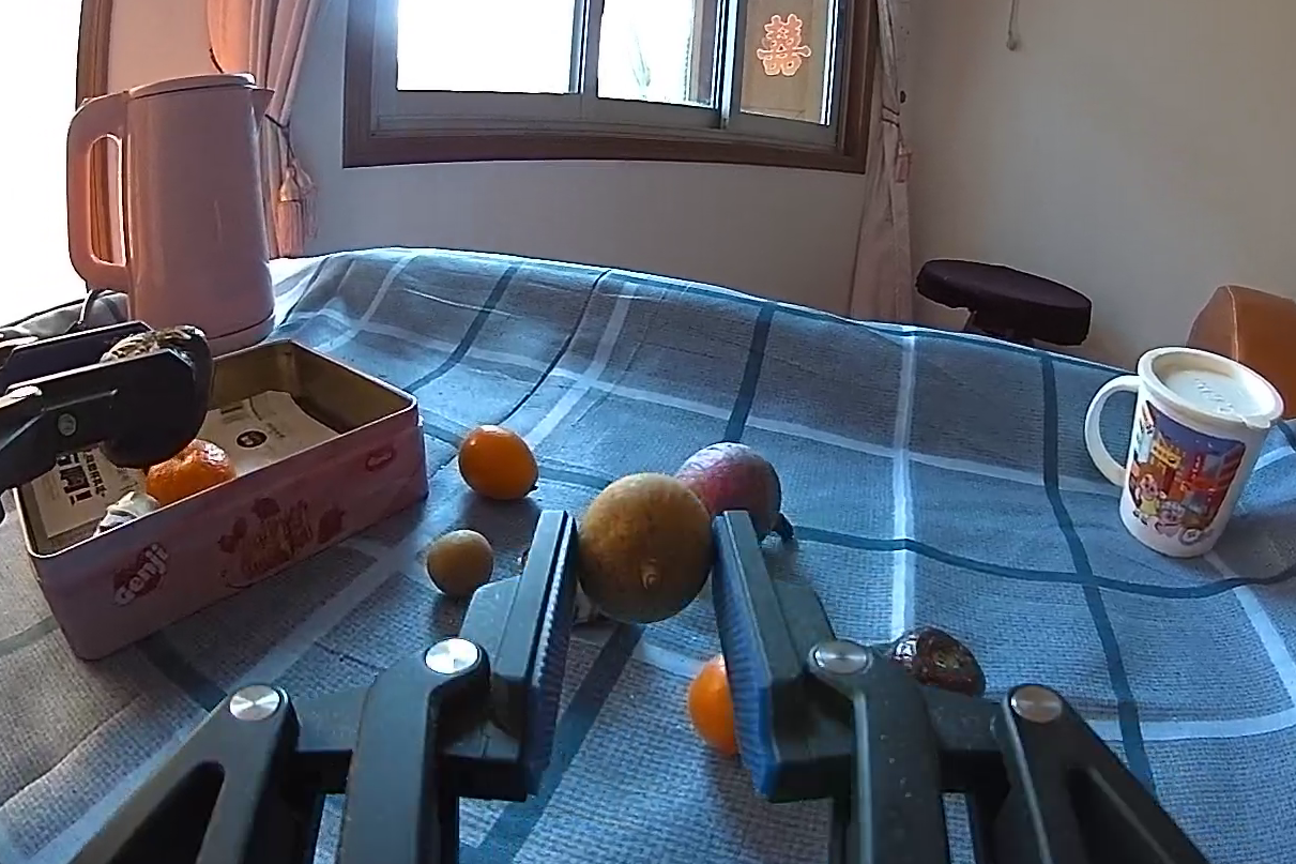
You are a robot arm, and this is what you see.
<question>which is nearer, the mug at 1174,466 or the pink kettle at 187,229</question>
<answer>The mug, it seems.</answer>
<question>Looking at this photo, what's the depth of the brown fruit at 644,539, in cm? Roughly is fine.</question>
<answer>The brown fruit at 644,539 sits about 11 cm away.</answer>
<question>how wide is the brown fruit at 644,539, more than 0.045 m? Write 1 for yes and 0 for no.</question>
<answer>0</answer>
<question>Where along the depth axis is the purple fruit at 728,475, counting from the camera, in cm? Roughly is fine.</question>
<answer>It's 28 cm away.</answer>
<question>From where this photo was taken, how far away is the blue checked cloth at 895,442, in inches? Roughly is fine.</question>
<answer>I'd estimate 16 in.</answer>
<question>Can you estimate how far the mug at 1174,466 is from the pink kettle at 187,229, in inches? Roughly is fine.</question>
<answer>28 in</answer>
